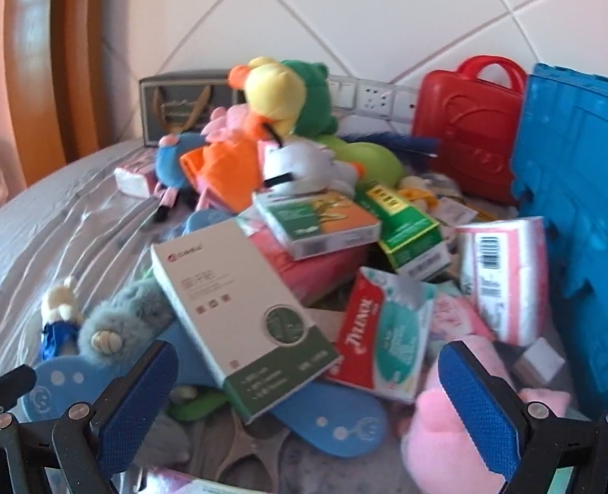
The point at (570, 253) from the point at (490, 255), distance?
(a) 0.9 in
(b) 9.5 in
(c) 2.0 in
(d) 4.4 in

(d)

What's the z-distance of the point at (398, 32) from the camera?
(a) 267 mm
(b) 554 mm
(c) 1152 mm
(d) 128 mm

(b)

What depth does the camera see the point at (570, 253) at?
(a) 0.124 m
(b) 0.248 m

(b)

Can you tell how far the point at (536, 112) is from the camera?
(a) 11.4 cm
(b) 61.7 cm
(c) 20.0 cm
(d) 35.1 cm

(d)

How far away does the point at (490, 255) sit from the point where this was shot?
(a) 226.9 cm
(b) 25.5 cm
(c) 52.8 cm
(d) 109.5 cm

(b)

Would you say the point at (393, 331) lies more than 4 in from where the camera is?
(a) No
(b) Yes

(b)

